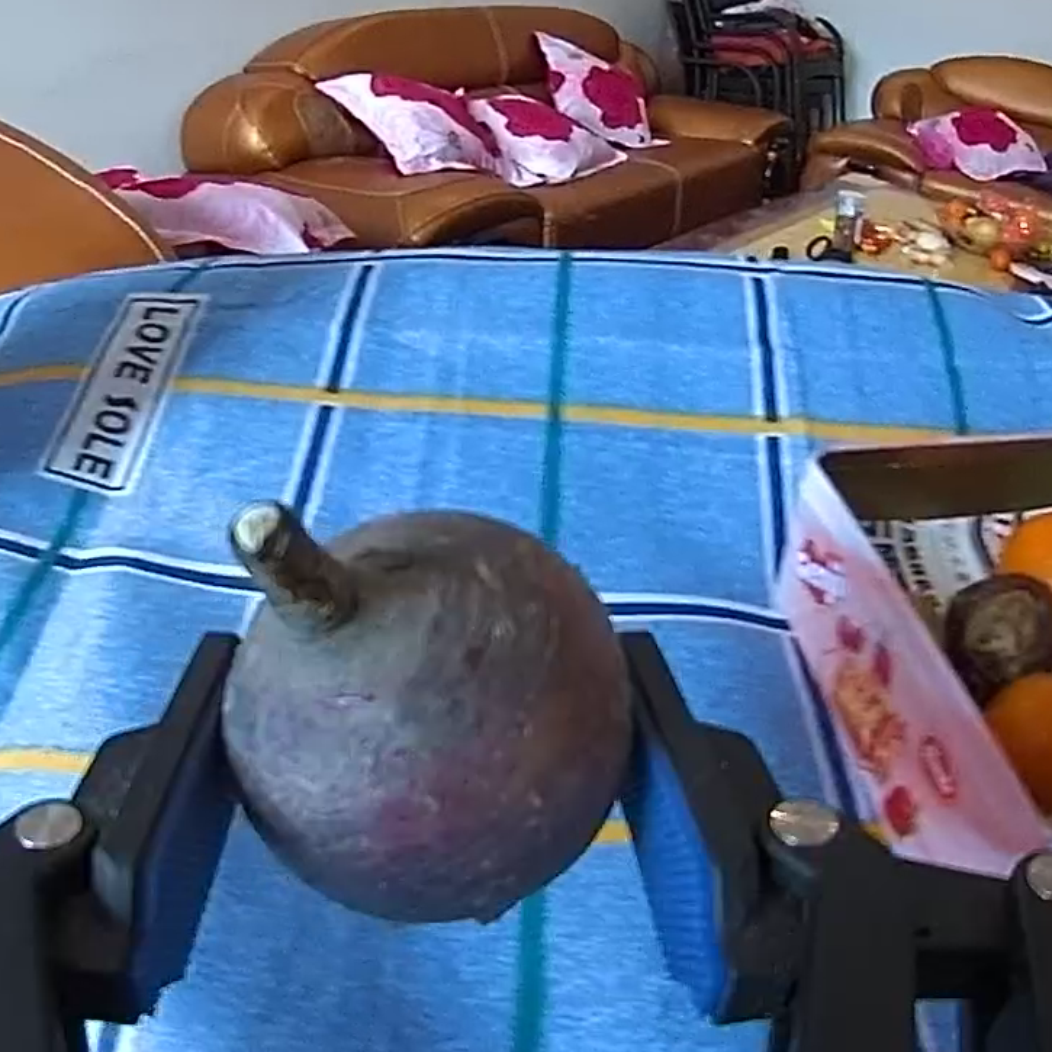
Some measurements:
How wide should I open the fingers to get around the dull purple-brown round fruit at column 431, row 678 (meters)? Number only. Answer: 0.044
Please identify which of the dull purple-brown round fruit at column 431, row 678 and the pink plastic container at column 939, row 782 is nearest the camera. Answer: dull purple-brown round fruit
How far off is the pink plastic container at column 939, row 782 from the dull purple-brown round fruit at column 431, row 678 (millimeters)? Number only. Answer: 137
